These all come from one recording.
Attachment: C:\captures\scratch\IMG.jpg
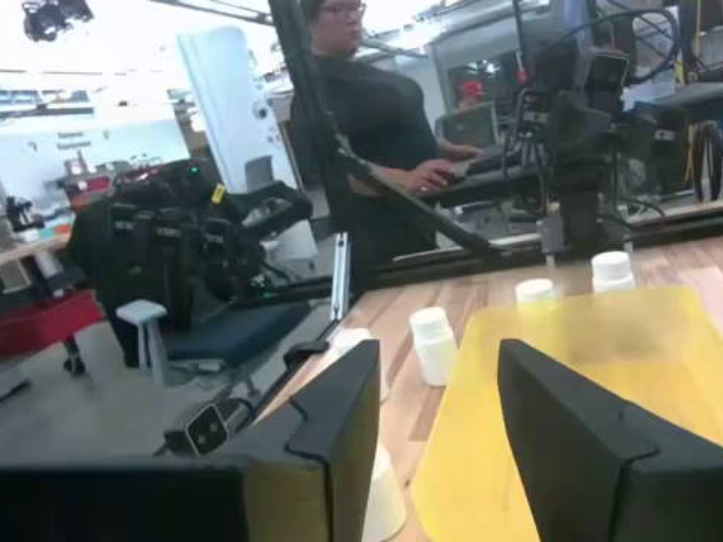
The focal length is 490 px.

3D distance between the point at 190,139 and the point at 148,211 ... 3.86 m
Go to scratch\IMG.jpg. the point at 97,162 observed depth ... 4.03 m
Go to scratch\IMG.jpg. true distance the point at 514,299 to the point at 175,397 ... 1.62 m
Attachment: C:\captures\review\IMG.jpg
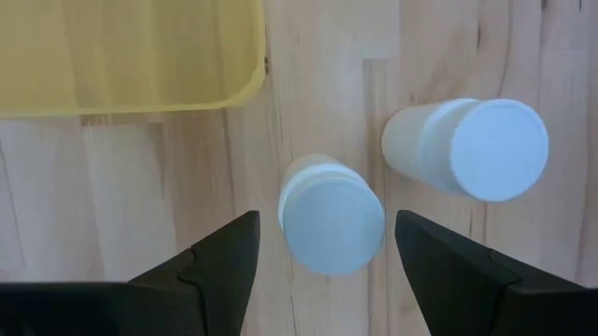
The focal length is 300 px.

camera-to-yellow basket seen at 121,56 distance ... 0.16 m
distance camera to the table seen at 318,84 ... 0.17 m
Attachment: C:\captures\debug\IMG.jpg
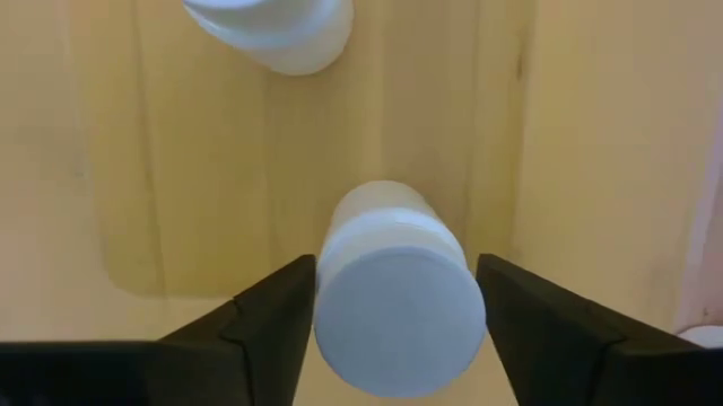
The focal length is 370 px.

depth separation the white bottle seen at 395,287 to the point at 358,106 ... 0.06 m
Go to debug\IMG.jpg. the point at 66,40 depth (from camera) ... 0.13 m
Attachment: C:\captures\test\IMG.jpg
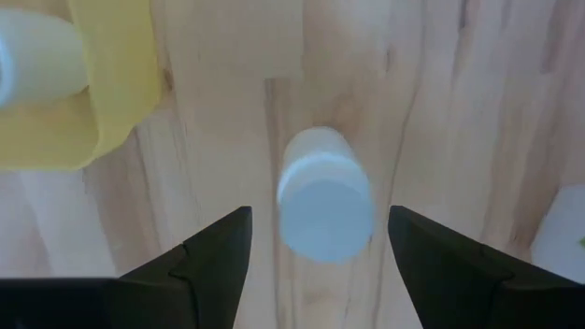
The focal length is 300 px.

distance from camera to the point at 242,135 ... 0.17 m
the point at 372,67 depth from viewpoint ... 0.16 m
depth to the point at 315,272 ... 0.20 m
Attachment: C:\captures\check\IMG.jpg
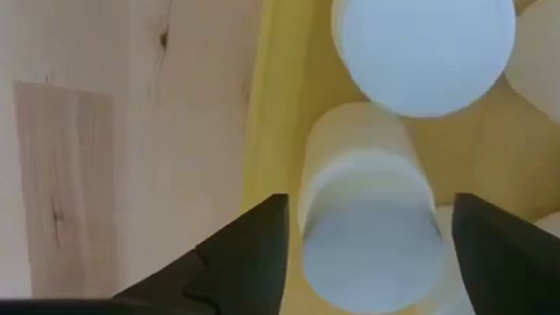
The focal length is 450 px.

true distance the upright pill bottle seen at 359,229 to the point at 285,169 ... 0.08 m
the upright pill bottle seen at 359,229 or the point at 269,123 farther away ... the point at 269,123
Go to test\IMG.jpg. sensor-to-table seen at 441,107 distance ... 0.16 m
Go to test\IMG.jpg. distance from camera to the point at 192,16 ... 0.15 m
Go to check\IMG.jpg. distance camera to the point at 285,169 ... 0.18 m
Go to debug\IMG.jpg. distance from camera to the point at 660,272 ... 0.15 m
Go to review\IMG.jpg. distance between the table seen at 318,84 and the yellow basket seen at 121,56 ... 0.10 m
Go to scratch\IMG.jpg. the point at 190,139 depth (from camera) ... 4.35 m
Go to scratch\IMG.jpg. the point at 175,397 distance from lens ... 1.89 m
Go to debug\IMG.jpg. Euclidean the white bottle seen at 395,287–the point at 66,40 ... 0.15 m
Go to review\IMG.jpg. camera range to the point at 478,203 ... 0.18 m
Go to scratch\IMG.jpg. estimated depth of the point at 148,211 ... 0.81 m
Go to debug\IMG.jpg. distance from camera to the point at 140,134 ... 0.14 m
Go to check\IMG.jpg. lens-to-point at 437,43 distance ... 0.11 m
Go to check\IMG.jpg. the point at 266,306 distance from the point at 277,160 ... 0.10 m
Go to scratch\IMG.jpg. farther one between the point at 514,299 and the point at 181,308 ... the point at 181,308
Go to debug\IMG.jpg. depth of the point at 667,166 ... 0.14 m
